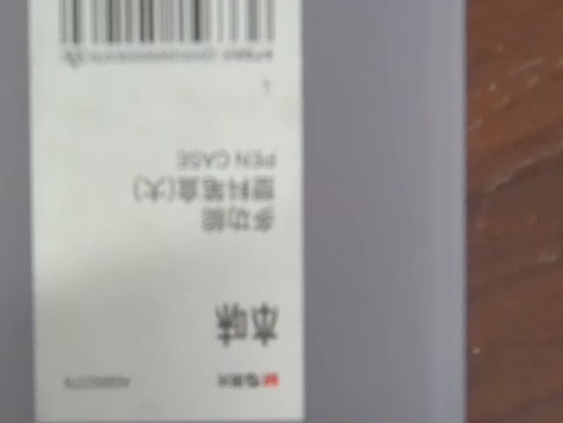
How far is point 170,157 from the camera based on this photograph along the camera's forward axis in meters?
0.070

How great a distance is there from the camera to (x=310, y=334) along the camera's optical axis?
0.071m

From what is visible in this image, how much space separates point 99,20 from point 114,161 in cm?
1.6

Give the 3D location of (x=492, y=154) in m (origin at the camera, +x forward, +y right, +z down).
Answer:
(0.109, 0.033, -0.008)

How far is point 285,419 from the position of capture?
0.224 ft

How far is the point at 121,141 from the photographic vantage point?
0.228 feet

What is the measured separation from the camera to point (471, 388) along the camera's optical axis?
0.103 meters

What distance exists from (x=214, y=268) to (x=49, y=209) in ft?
0.068

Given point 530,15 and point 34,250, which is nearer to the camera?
point 34,250

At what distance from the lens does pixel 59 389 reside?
6.3cm

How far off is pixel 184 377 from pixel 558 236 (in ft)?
0.232

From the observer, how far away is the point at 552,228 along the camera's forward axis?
4.29 inches

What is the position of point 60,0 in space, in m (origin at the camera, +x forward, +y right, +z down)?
(0.071, -0.026, -0.023)

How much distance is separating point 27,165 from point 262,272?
0.100 feet

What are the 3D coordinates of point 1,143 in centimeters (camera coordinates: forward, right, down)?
(6.7, -3.3, -0.8)

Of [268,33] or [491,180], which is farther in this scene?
[491,180]

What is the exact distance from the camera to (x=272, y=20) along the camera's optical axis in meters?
0.075

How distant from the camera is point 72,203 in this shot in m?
0.067

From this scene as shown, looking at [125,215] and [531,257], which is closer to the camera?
[125,215]
